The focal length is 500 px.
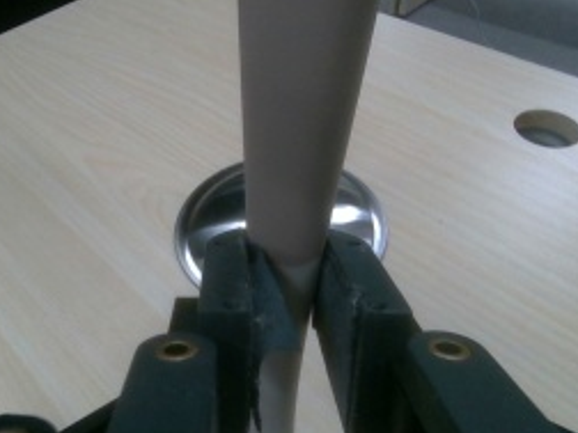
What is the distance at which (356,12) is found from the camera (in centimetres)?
6.1

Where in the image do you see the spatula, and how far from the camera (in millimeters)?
(303, 99), 69 millimeters

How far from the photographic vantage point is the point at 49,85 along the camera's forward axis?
1.548 ft

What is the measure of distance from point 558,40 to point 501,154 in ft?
5.37

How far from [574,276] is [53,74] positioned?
47.7 centimetres

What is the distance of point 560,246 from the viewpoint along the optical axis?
0.34 metres

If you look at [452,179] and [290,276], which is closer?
[290,276]

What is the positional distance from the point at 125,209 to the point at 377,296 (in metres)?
0.32

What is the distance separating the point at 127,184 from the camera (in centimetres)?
38.1

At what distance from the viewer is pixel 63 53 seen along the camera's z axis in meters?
0.51

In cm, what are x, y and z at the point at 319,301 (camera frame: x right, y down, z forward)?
(0.6, 1.6, 9.6)

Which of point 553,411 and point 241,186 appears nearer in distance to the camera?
point 553,411

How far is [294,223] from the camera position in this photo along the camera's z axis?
87mm

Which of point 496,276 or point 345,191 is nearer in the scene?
point 496,276

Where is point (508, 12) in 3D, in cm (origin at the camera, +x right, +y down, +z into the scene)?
(77.0, -72.5, 188.7)

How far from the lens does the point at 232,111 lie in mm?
440

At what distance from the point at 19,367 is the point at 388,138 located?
31.5 cm

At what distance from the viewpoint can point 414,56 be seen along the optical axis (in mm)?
495
